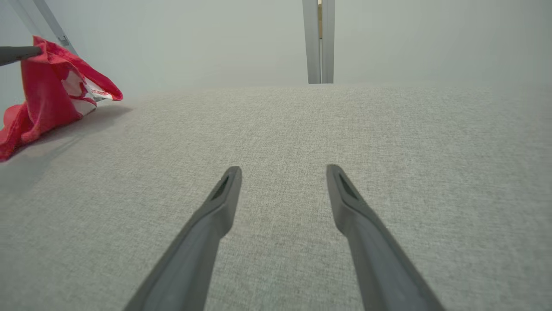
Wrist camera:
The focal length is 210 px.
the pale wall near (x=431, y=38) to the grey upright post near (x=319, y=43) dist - 260 mm
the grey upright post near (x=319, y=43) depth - 569 mm
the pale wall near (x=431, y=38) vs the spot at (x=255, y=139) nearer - The spot at (x=255, y=139)
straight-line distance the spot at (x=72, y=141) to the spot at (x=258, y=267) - 356 mm
